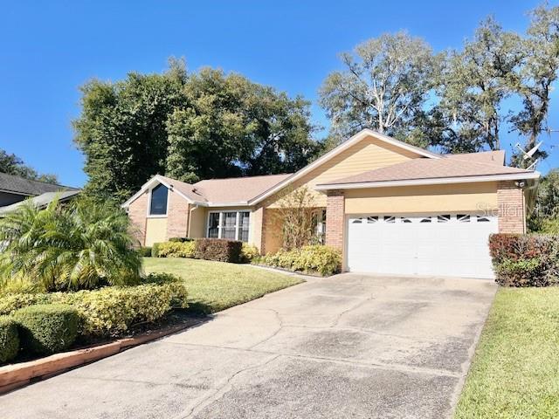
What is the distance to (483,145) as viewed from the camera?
36.6 m

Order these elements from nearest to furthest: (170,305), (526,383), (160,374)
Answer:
(526,383)
(160,374)
(170,305)

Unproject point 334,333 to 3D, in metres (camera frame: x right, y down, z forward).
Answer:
(0.95, 2.14, 7.20)

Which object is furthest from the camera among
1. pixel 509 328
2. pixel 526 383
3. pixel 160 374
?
pixel 509 328

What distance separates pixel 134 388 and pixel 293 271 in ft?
37.2

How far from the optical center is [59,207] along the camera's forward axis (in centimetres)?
830

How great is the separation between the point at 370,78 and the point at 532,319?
37815 mm

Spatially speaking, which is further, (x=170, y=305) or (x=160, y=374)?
(x=170, y=305)

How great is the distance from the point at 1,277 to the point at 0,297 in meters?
0.36

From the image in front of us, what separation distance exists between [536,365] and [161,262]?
1468 centimetres

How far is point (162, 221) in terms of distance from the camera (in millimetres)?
23906

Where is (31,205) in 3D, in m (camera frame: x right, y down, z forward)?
(-4.85, -0.08, 8.10)

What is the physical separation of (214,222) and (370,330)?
1694cm

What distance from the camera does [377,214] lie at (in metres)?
15.9

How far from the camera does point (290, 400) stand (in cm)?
443

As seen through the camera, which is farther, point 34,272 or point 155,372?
point 34,272

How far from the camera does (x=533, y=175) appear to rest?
13.0m

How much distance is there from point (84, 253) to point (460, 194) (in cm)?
1203

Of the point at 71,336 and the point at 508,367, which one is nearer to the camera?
the point at 508,367

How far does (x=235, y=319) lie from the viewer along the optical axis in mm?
8484

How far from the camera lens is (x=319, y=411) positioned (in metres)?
4.11

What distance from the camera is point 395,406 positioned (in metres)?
4.17

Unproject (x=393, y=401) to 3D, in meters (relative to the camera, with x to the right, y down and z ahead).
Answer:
(1.18, 1.99, 4.30)
